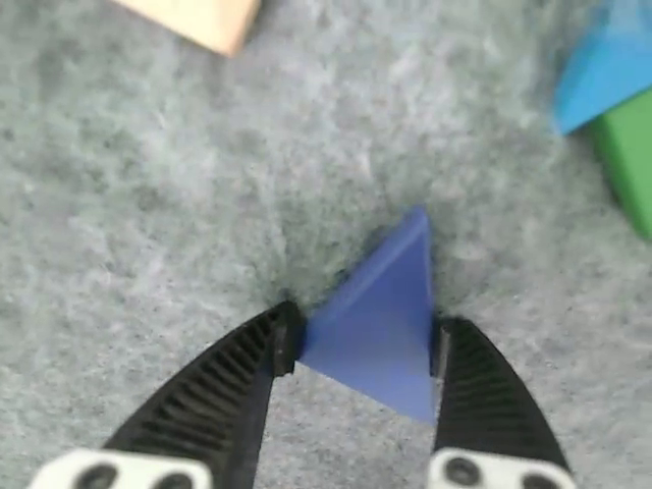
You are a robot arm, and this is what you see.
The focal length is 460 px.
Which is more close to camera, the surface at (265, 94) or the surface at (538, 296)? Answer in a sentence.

Of the surface at (265, 94) and the surface at (538, 296), the one in front from the camera's view is the surface at (265, 94).

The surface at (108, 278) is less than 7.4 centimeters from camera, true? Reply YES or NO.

NO

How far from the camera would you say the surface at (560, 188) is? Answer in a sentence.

From the viewpoint of this photo, the surface at (560, 188) is 9.5 centimeters away.

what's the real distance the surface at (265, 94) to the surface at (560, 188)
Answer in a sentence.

The direct distance between the surface at (265, 94) and the surface at (560, 188) works out to 6.2 centimeters.

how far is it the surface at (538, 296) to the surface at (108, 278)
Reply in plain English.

Straight-line distance, the surface at (538, 296) to the surface at (108, 278): 10.1 centimeters.

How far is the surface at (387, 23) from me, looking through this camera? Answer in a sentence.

The estimated depth of the surface at (387, 23) from the camera is 7.9 centimeters.

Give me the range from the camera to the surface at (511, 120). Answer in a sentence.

Along the camera's viewing axis, the surface at (511, 120) is 8.8 centimeters out.

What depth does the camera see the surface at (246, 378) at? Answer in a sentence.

The surface at (246, 378) is at a depth of 9.3 centimeters.

